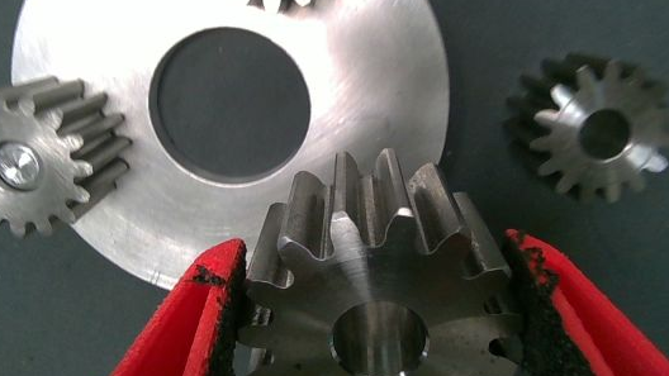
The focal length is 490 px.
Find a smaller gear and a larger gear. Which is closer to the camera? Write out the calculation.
Smaller gear: at (36, 150), depth ≈ 12.5 cm
Larger gear: at (379, 274), depth ≈ 7.8 cm
Comparison: 7.8 < 12.5
Closer: larger gear
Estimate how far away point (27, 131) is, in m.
0.123
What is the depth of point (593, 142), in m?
0.141
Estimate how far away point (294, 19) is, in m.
0.146
